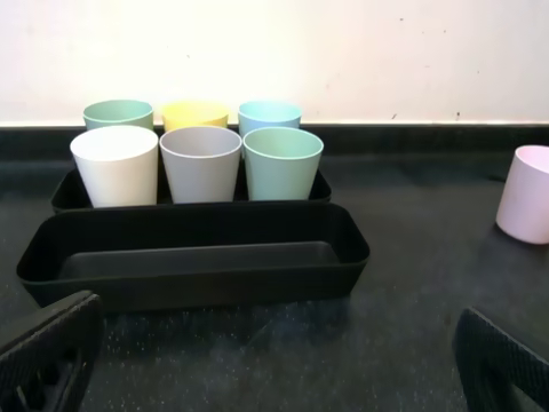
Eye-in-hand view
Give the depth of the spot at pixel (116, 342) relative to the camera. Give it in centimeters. 26.4 centimeters
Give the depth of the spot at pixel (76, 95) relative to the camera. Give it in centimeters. 45.9 centimeters
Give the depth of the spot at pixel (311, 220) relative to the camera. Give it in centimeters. 36.4 centimeters
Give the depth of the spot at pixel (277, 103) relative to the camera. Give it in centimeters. 46.5 centimeters
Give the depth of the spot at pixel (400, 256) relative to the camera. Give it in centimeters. 37.8 centimeters
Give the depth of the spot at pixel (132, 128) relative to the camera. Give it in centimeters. 36.8 centimeters
